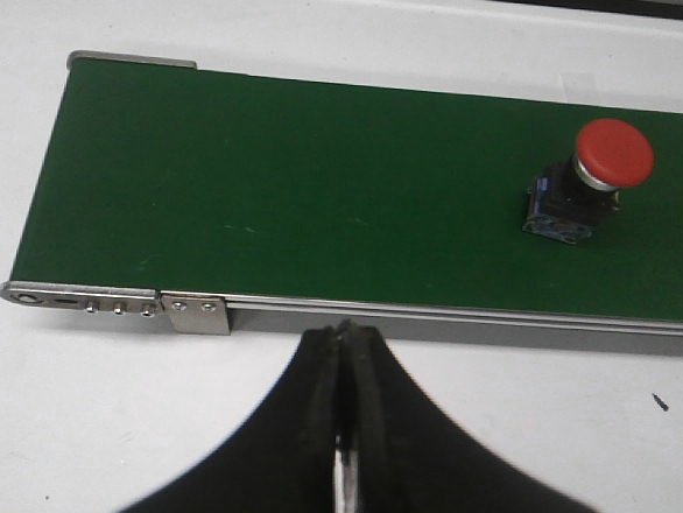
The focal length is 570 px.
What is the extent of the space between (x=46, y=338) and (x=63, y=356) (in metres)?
0.016

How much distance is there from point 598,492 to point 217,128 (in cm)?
31.7

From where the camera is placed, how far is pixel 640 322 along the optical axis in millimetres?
324

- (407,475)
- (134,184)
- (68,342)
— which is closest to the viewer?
(407,475)

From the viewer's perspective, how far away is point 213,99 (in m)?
0.352

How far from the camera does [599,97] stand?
0.479 metres

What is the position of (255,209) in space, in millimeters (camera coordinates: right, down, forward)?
(-49, -27, 326)

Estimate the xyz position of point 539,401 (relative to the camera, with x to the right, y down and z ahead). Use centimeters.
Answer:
(12.6, 9.2, 37.2)

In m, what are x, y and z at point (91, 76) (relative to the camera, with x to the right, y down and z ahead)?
(-0.154, -0.111, 0.349)

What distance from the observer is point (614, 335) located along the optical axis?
0.395 meters

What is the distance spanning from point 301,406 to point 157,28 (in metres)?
0.444

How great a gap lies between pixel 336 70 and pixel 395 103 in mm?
113

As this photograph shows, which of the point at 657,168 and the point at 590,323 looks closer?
the point at 590,323

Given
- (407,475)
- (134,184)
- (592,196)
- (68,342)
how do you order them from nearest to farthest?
(407,475)
(592,196)
(134,184)
(68,342)

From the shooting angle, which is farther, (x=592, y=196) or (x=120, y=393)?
(x=120, y=393)

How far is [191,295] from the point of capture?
302 millimetres

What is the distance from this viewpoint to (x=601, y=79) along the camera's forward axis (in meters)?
0.486

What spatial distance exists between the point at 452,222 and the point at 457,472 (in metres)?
0.279

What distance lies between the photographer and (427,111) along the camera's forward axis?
36.7 centimetres

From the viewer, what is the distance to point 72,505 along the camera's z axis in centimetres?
31.8

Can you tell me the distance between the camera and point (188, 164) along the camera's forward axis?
13.09 inches

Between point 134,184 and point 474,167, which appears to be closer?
point 134,184

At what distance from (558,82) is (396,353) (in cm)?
27.8
